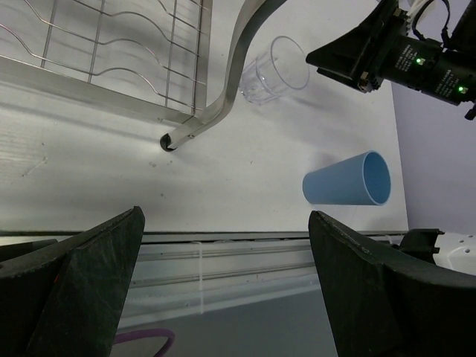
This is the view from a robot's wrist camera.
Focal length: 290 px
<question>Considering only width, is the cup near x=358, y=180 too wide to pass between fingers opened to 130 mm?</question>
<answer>no</answer>
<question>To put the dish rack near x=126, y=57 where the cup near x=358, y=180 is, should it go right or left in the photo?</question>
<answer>right</answer>
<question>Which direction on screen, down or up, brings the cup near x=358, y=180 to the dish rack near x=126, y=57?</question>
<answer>up</answer>
